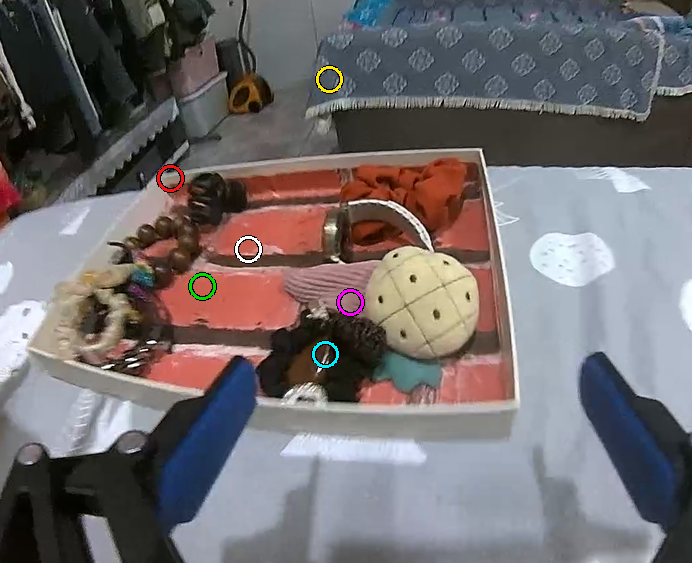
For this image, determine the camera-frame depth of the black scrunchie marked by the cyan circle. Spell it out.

Twenty-two centimetres.

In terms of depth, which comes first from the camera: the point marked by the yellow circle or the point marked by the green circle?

The point marked by the green circle.

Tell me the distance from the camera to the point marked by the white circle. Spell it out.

Thirty-three centimetres.

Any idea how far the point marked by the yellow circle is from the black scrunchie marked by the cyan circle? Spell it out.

One hundred thirty centimetres.

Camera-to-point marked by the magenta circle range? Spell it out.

Twenty-four centimetres.

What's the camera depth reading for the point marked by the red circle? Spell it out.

Forty centimetres.

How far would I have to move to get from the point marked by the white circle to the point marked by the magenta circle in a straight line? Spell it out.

Thirteen centimetres.

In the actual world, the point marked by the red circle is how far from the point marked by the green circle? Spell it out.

Seventeen centimetres.

